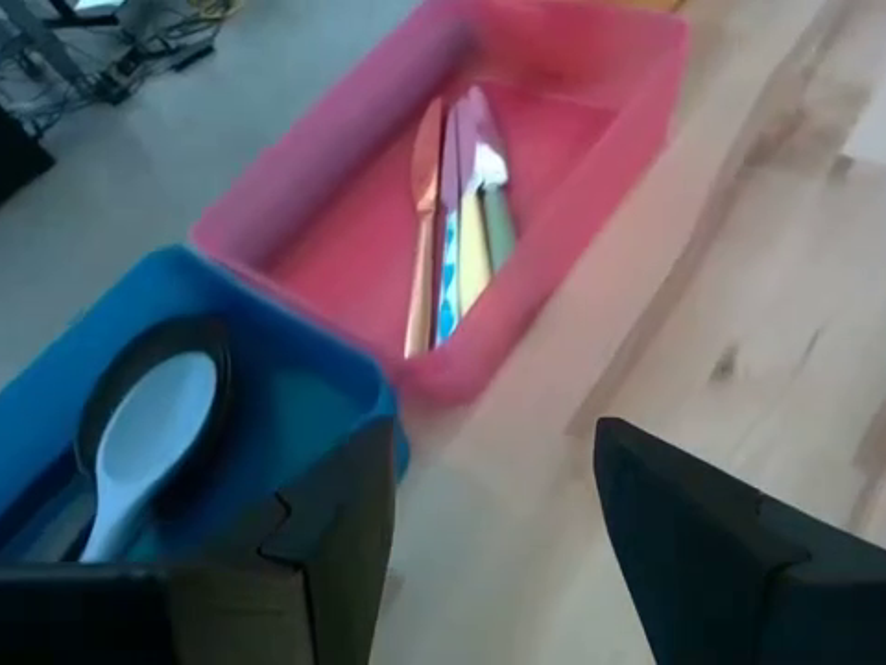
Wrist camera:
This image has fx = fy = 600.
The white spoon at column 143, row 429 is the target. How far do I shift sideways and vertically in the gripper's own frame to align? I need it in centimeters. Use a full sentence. In the gripper's own frame, pointing the fingers straight at the white spoon at column 143, row 429 calls for a shift of 16.2 centimetres to the left and 9.0 centimetres down.
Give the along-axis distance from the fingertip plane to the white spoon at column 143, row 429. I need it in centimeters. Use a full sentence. Ignoring sideways offset, the white spoon at column 143, row 429 is ahead of the fingertips along the gripper's pointing direction by 16.9 centimetres.
